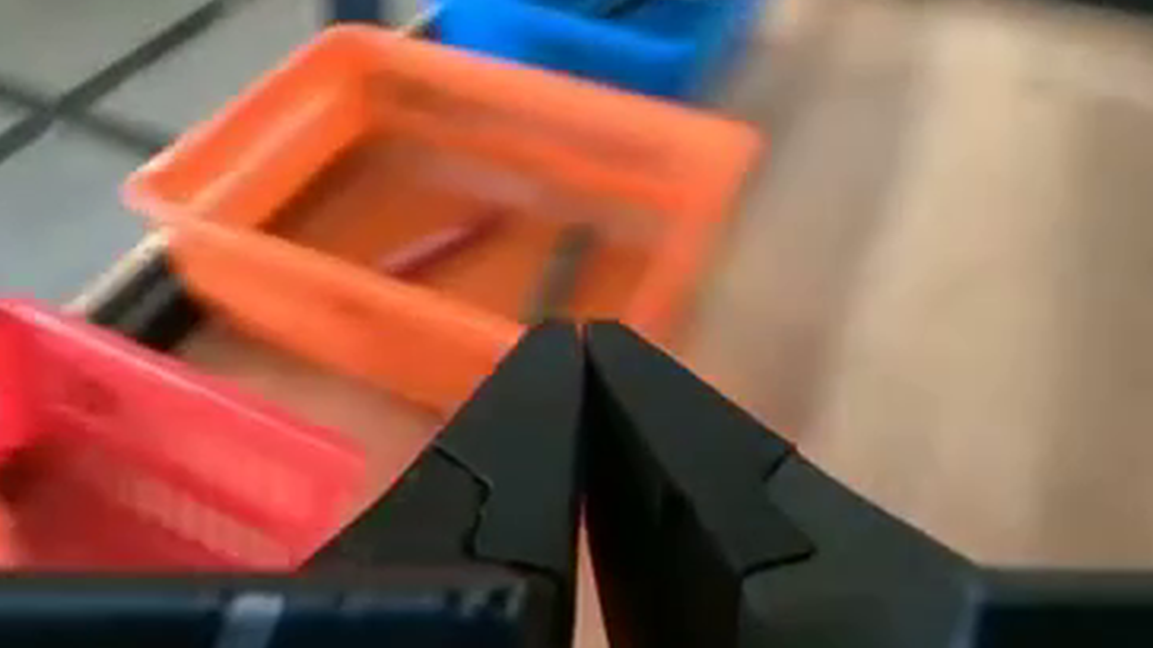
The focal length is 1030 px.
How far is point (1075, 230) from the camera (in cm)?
36.1
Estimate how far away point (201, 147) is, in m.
0.308
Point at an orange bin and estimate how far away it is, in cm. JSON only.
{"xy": [382, 189], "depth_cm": 37.2}
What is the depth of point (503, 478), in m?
0.069
